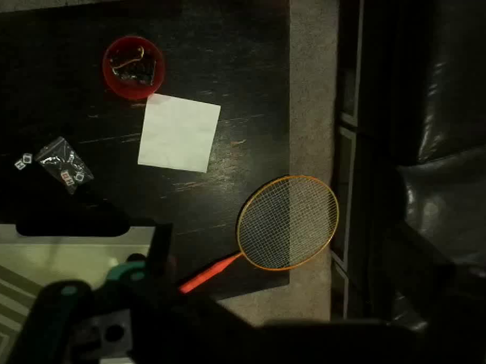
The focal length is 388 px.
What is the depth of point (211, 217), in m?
1.00
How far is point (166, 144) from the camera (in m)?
0.89
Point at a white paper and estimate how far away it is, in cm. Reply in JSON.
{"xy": [178, 133], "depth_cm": 88.9}
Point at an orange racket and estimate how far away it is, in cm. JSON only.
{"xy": [210, 274], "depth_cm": 103.8}
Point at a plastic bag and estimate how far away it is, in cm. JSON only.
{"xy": [64, 164], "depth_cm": 86.1}
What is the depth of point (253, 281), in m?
1.11
